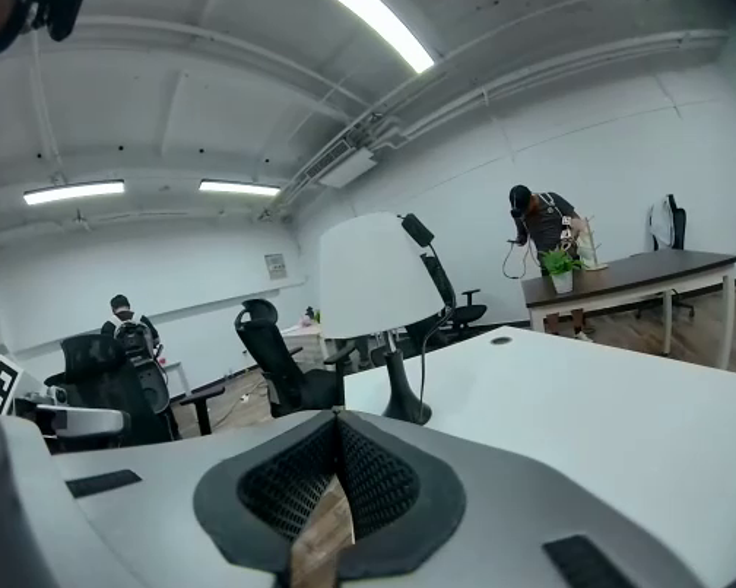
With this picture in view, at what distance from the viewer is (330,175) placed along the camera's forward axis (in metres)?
3.345

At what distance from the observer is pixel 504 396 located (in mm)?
379

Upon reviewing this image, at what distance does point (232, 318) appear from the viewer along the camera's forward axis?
12.011 ft

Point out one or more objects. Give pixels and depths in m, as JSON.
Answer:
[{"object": "lamp", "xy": [371, 275], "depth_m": 0.315}]

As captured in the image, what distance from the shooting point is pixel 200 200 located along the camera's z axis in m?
3.118

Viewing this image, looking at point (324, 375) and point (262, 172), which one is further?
point (262, 172)

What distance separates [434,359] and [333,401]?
0.824 m

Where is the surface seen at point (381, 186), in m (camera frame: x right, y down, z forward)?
(0.266, -1.846, 3.608)

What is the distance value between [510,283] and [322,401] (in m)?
2.781

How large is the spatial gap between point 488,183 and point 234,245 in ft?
14.652

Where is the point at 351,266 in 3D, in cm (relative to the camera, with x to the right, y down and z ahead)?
(-2.5, -4.2, 32.7)

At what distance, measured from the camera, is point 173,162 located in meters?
2.111

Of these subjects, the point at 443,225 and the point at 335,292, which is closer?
the point at 335,292

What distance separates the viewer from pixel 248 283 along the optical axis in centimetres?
399.8

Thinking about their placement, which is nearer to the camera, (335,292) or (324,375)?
(335,292)

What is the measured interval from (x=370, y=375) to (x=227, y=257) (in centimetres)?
421.0

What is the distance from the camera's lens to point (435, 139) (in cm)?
293.3

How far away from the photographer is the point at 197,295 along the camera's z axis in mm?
3206
